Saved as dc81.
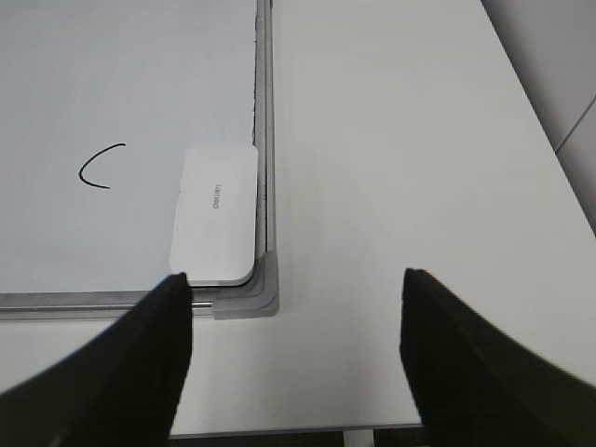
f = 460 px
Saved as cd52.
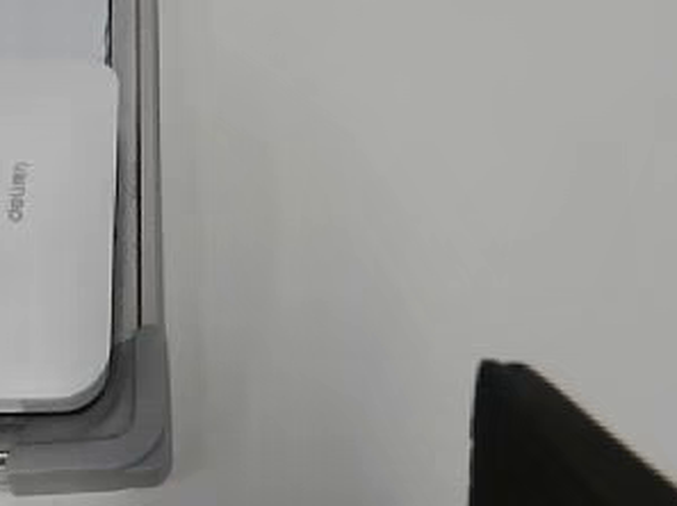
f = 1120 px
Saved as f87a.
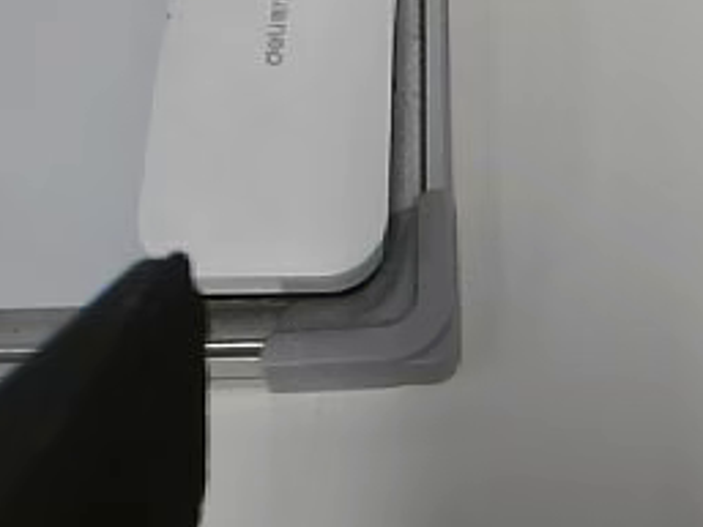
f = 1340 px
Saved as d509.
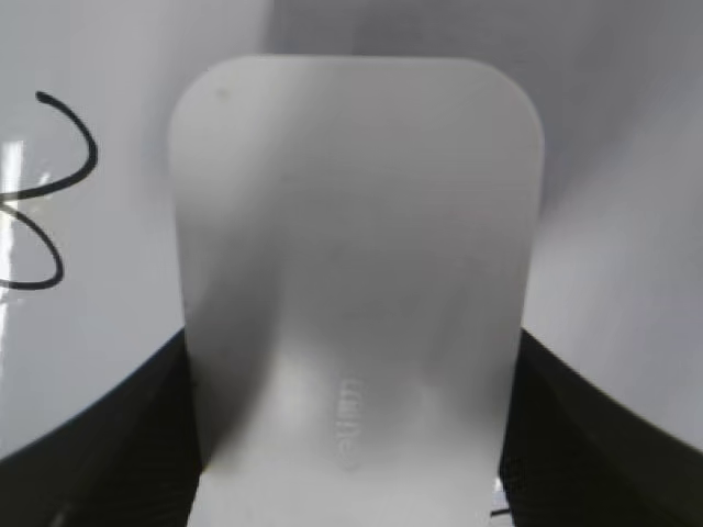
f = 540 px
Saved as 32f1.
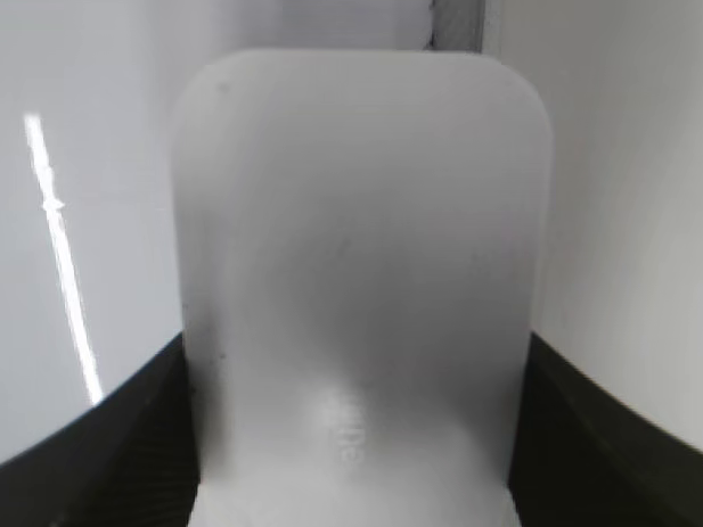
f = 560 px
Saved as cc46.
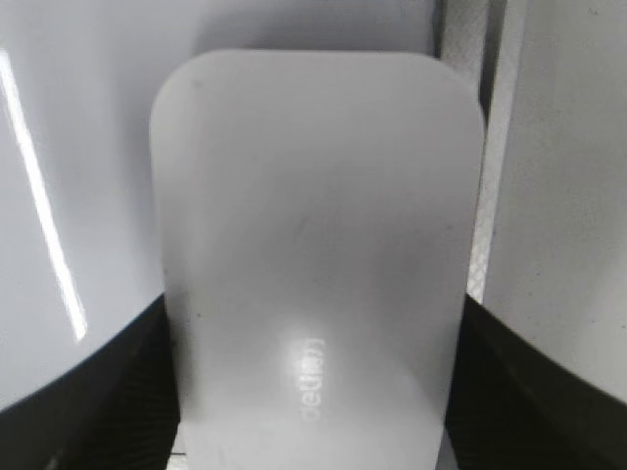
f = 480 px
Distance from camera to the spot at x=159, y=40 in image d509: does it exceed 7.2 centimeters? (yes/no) yes
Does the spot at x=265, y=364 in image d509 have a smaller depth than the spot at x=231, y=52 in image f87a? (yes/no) yes
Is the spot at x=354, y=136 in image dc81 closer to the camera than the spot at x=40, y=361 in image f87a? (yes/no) no
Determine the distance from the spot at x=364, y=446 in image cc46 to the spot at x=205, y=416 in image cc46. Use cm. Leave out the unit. 3.5
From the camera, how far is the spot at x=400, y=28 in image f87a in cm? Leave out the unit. 38.6
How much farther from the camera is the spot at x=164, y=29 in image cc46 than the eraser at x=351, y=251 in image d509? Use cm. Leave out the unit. 2.6
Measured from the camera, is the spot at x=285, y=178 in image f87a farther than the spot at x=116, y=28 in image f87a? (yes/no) no
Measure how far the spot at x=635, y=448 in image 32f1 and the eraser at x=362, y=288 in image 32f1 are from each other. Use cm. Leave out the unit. 4.8
